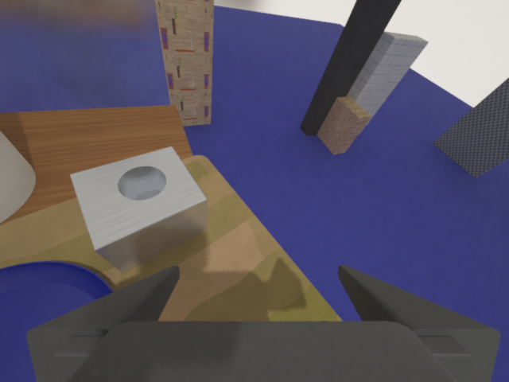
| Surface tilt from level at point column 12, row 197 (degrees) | 87 |
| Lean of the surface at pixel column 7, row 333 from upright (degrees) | 90 |
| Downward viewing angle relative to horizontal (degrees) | 52 |
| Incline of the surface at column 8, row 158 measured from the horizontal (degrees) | 87 |
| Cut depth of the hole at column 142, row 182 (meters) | 0.036 |
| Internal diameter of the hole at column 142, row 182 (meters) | 0.037 |
